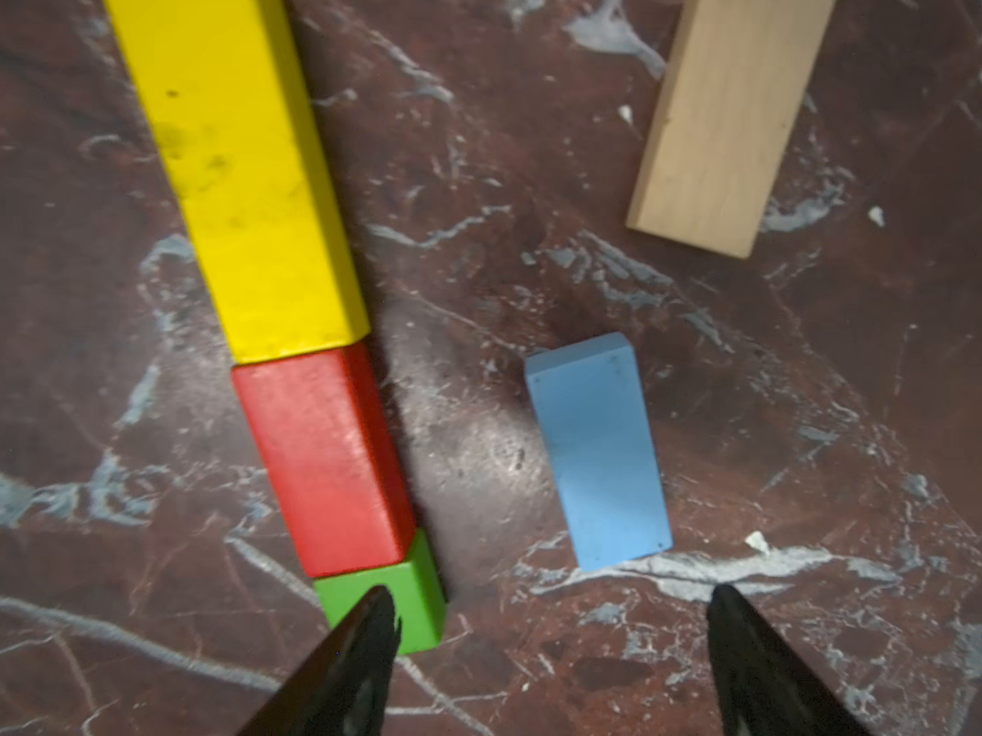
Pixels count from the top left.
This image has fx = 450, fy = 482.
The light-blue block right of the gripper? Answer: yes
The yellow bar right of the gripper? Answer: no
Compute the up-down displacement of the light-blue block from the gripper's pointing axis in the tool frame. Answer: 0.9 cm up
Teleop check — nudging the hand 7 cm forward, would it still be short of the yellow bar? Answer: no
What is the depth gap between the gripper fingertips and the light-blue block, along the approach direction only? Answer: roughly 3.6 cm
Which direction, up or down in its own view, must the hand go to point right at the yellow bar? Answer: up
